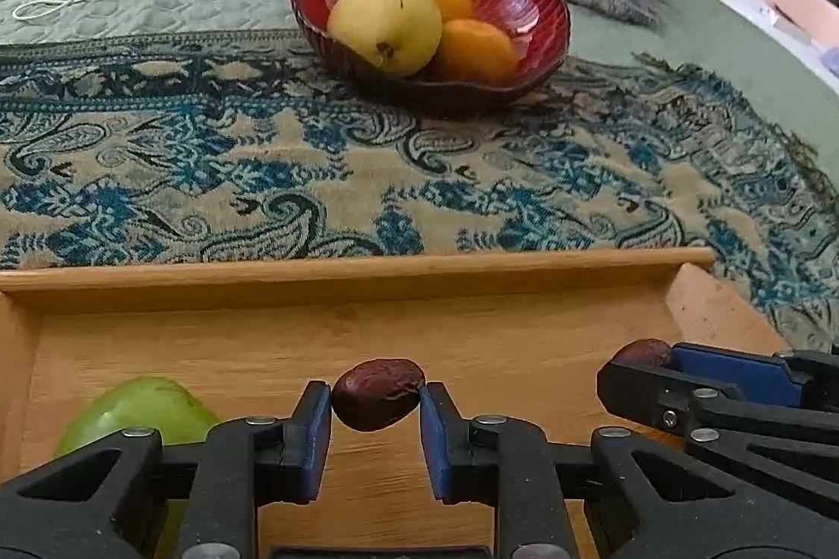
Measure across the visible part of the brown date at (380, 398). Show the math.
True size ≈ 2.0 cm
Edge pixels: (369, 360), (389, 426)
Apparent size = sqrt((389 - 369)^2 + (426 - 360)^2) = 69 px
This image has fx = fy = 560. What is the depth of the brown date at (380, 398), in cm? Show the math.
Distance = focal length * true size / apparent size = 560 * 2.0 / 69 = 16.2 cm
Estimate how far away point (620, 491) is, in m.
0.075
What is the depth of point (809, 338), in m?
0.261
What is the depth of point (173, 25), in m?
0.437
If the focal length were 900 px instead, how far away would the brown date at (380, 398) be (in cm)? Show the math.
Distance = focal length * true size / apparent size = 900 * 2.0 / 69 = 26.1 cm
